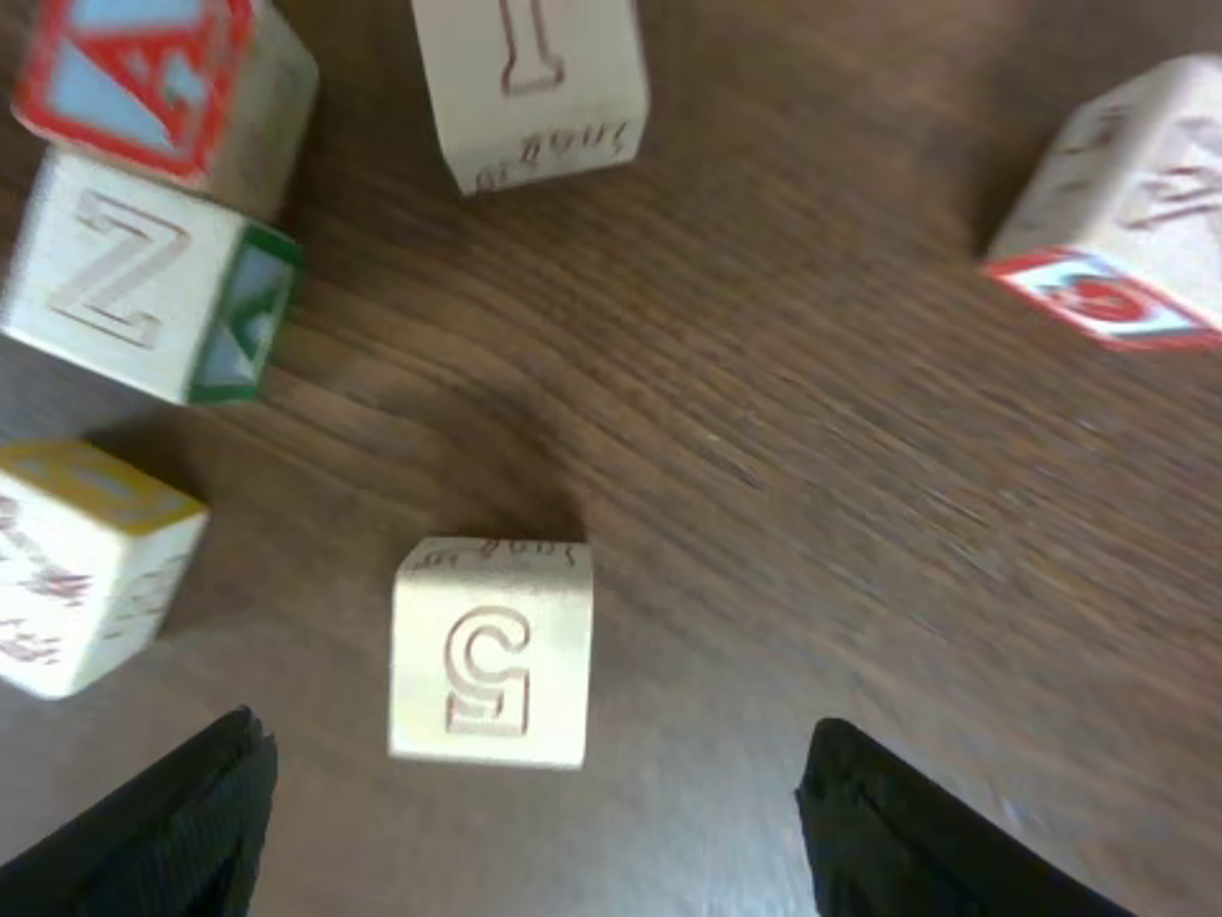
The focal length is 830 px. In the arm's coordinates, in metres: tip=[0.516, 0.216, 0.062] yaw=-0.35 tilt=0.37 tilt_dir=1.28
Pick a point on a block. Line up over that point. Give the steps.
Block: at (1164, 233)
Spot straight below the gripper: (536, 676)
Gap right in the image ≈ 0.090 m
Gap up in the image ≈ 0.066 m
Image right, in the arm's axes = (cos(yaw), sin(yaw)) = (cos(-0.35), sin(-0.35)) = (0.939, -0.343)
Image up, in the arm's axes = (-sin(yaw), cos(yaw)) = (0.343, 0.939)
Move = gap right × image right + gap up × image up = 0.090 × (0.939, -0.343) + 0.066 × (0.343, 0.939) = (0.107, 0.031) m
Goal = tip + move = (0.516, 0.216) + (0.107, 0.031) = (0.623, 0.247) m
Length of the move = √(0.107² + 0.031²) = 0.111 m
Lined up to begin with (within 0.02 m)? 0.111 ≥ 0.02, so no
